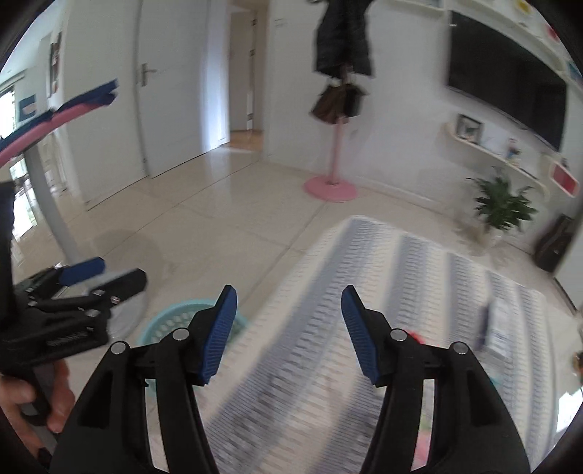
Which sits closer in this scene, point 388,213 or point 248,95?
point 388,213

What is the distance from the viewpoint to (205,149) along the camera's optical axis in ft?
7.11

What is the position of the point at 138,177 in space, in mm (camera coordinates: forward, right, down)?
(1591, -1337, -518)

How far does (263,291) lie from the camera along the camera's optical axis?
2.728 feet

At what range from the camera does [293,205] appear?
4.453ft

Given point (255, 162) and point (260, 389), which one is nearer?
point (260, 389)

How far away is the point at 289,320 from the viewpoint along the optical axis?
0.30m

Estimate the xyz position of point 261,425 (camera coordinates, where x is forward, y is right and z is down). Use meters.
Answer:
(0.181, -0.033, 0.208)

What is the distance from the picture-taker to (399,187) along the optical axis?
150.7cm

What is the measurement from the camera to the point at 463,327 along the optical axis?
11.04 inches

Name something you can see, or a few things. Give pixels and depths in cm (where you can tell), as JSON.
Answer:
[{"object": "striped woven tablecloth", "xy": [364, 291]}, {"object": "cloth", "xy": [328, 364], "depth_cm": 24.9}, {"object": "bin", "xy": [171, 317], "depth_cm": 45.4}, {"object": "box", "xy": [497, 326]}]

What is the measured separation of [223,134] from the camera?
2.39 m

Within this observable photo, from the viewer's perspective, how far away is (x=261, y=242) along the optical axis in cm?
106.4

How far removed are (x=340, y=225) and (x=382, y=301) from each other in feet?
0.71

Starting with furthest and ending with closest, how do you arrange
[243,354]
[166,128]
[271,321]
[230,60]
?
[230,60], [166,128], [271,321], [243,354]

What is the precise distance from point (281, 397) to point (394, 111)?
63.77 inches

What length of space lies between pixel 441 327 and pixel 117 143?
2.10 metres

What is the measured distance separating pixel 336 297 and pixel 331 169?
1279mm
